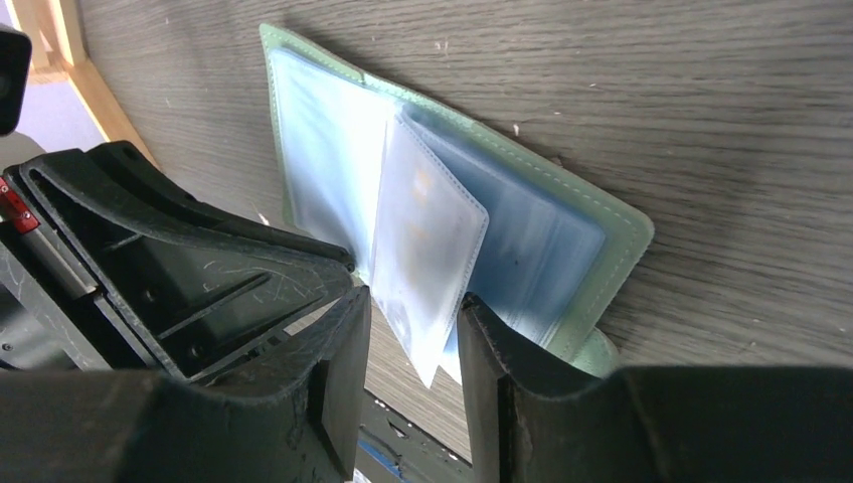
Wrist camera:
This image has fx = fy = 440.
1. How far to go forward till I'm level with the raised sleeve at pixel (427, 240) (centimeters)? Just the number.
1.3
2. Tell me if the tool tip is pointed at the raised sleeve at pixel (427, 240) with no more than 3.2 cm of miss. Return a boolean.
true
